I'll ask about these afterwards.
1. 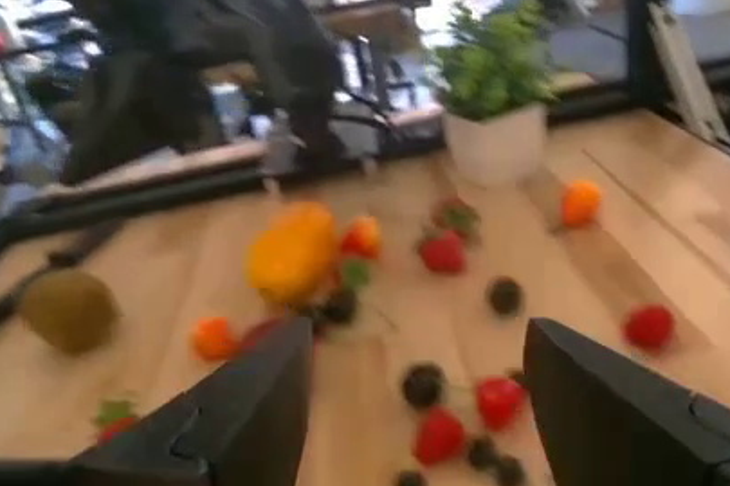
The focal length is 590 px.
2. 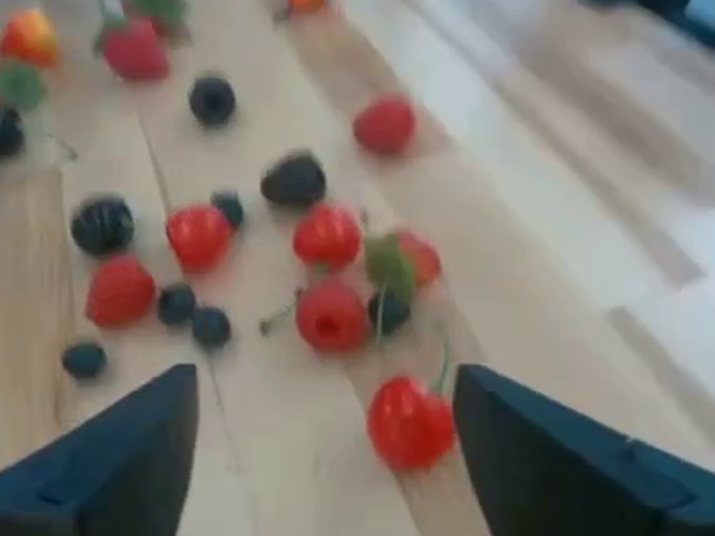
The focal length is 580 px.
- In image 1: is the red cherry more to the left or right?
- right
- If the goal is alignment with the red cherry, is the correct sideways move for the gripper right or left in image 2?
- left
